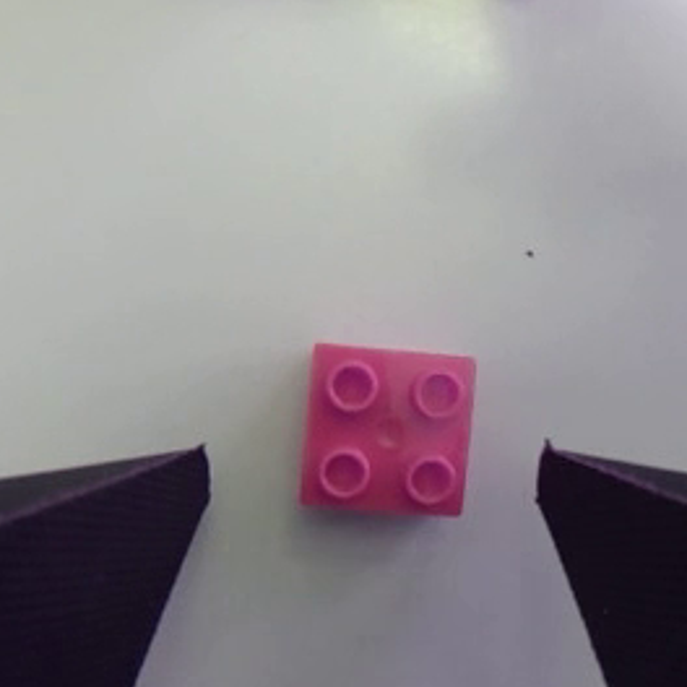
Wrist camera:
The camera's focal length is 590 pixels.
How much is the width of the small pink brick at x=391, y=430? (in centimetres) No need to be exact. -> 3 cm or so.
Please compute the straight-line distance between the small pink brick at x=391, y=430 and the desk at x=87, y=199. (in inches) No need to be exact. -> Approximately 4 in.
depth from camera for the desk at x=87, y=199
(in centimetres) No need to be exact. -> Approximately 13 cm.
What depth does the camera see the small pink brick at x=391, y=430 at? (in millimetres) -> Its depth is about 108 mm.
